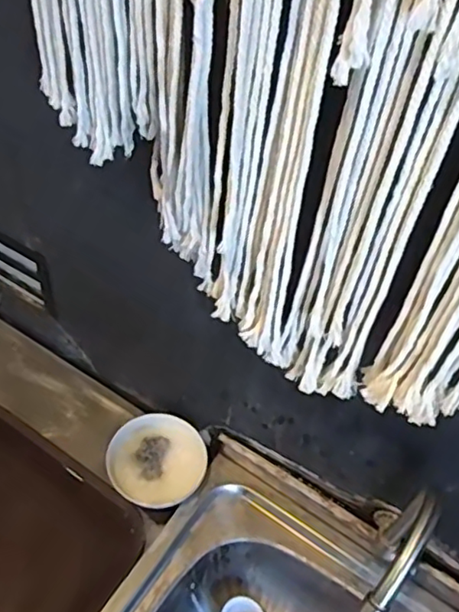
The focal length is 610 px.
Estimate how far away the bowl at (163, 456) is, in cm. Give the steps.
Edge pixels: (105, 461), (207, 461)
Physical size ≈ 15.6 cm
Size in the image = 207 - 105 = 102 px
Depth = focal length × physical size / size in the image = 610 × 15.6 / 102 = 93.3 cm
